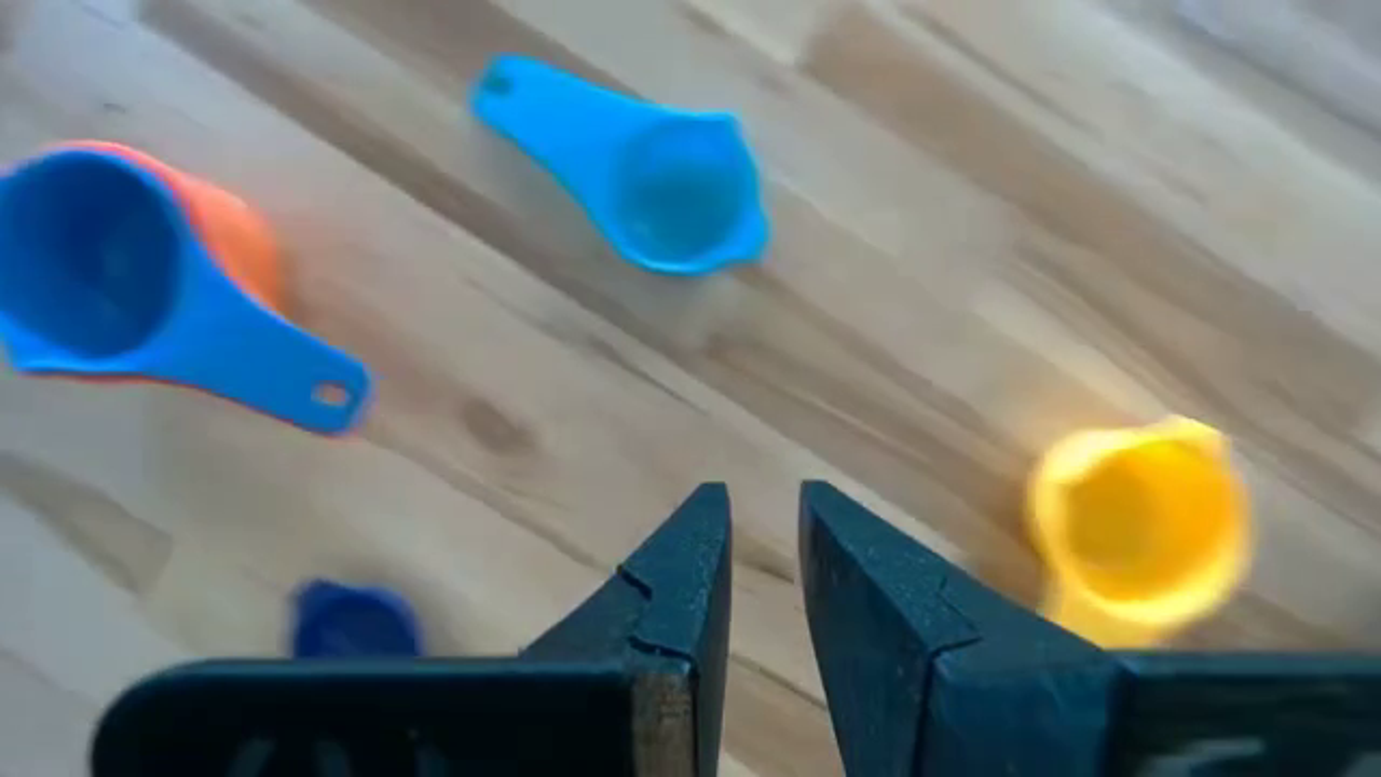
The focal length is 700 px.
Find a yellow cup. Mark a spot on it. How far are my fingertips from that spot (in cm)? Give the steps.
Where the fingertips would meet: pixel (771, 510), depth ≈ 10.9 cm
Yellow cup: pixel (1138, 519), depth ≈ 29.8 cm
Ahead = object depth - fingertip depth = 29.8 - 10.9 = 18.9 cm
Right of the fingertips ≈ 17.6 cm
Down from the fingertips ≈ 3.7 cm
Straight-line distance = sqrt(ahead^2 + right^2 + down^2) = sqrt(18.9^2 + 17.6^2 + 3.7^2) = 26.1 cm
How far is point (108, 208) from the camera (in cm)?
25.9
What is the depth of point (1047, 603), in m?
0.30
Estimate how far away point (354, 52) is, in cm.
29.5
